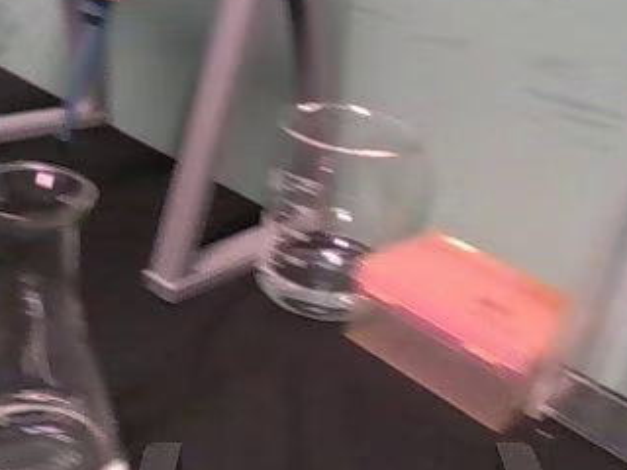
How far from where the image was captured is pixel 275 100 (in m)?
0.598

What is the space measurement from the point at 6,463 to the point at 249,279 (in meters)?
0.264

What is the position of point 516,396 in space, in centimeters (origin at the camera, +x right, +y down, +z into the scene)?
(10.9, 8.7, 41.7)

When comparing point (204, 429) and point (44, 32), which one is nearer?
point (204, 429)

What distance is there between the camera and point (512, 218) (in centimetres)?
49.1

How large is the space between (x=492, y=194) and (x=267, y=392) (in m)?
0.195

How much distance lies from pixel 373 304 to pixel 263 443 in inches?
4.50

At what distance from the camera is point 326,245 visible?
1.542ft

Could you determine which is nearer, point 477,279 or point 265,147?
point 477,279

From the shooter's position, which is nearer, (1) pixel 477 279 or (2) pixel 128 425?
(2) pixel 128 425

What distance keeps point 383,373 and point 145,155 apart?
0.339 m

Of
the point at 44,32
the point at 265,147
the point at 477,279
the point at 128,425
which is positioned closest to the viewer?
the point at 128,425

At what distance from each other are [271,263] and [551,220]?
0.176 m

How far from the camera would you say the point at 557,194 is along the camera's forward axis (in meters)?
0.468

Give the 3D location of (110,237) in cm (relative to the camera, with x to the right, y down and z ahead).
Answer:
(-14.3, 0.2, 54.1)

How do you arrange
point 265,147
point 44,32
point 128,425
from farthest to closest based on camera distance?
point 44,32 > point 265,147 > point 128,425

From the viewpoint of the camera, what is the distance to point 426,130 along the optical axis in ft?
1.698

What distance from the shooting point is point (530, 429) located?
0.426m

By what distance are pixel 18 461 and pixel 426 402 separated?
234mm

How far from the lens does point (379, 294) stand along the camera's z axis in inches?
17.77

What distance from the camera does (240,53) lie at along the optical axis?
44.4 cm

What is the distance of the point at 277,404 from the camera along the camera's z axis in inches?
16.24

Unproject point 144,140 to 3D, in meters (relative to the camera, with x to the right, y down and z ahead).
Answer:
(-0.158, -0.089, 0.715)
